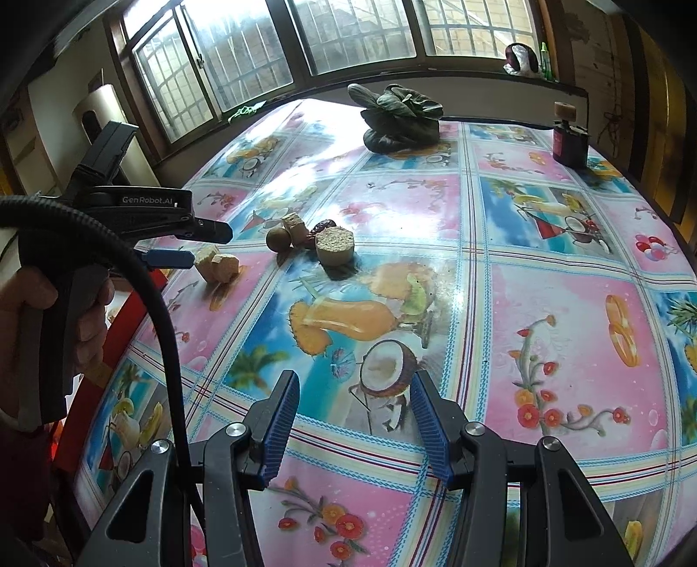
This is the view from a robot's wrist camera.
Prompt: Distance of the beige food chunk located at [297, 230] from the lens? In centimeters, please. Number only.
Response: 22.0

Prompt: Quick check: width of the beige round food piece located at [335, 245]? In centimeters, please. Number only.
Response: 2.8

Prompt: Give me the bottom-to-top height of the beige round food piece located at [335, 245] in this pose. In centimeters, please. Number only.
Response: 1.8

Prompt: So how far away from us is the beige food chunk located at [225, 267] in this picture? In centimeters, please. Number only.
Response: 21.0

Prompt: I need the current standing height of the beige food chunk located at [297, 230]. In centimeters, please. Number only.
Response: 2.4

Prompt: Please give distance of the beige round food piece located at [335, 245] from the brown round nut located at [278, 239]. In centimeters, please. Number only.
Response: 5.7

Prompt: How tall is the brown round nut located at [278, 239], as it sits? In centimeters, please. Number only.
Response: 2.1

